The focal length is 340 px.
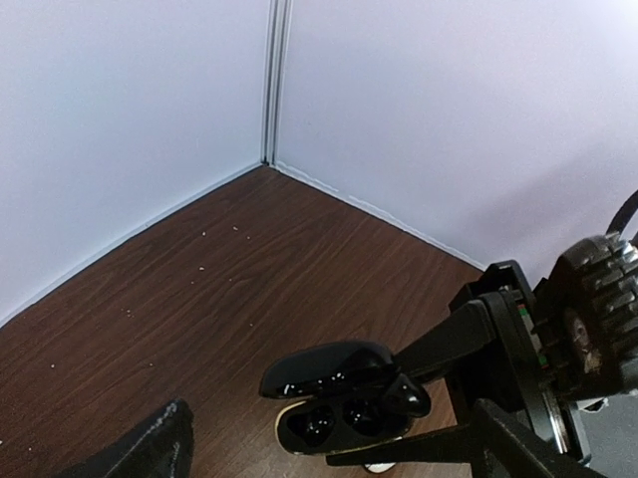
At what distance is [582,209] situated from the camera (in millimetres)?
481

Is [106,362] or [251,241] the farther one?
[251,241]

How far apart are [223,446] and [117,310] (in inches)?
10.20

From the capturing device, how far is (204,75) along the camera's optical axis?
1.809 feet

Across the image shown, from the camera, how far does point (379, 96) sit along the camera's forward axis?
605 mm

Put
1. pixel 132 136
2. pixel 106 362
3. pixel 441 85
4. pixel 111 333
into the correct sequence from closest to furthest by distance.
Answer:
pixel 106 362
pixel 111 333
pixel 132 136
pixel 441 85

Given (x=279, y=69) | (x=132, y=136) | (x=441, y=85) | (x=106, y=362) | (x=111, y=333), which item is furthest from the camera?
(x=279, y=69)

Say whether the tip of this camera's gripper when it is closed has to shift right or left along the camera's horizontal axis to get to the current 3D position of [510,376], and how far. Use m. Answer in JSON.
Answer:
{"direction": "right", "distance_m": 0.070}

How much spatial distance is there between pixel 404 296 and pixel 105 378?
459mm

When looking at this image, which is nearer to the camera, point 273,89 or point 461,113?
point 461,113

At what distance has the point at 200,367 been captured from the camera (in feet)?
1.27

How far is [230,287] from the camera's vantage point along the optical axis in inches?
19.48

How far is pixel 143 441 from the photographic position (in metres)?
0.07

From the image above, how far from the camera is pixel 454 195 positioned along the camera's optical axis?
0.62 meters

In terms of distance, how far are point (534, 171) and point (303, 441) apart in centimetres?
58.4

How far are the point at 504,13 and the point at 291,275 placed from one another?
0.56 meters

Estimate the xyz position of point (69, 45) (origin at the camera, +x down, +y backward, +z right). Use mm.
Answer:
(-282, -309, -357)

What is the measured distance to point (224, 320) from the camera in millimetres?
448

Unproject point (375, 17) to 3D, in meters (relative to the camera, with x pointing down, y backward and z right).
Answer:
(-0.434, -0.522, 0.089)

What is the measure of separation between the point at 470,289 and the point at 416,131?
52.5cm

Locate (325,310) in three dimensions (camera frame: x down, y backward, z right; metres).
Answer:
(0.090, -0.488, -0.003)

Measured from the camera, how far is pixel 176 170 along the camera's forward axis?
60.6 centimetres

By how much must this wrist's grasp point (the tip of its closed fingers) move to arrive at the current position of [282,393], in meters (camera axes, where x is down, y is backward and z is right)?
(-0.001, -0.020, -0.017)

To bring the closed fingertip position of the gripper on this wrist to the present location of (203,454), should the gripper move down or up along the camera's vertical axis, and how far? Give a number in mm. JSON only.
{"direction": "down", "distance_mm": 175}

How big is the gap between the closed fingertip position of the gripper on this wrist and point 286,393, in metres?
0.03

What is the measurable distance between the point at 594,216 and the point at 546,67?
274 mm
